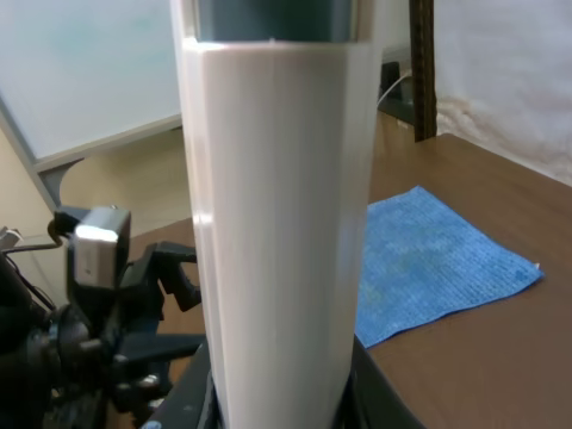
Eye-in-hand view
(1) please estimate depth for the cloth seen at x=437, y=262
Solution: 54.8 centimeters
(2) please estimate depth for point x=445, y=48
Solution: 83.2 centimeters
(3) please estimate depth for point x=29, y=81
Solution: 113.3 centimeters
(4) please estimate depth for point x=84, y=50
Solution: 115.8 centimeters
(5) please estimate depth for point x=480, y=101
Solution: 77.2 centimeters
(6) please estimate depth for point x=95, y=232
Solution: 24.2 centimeters
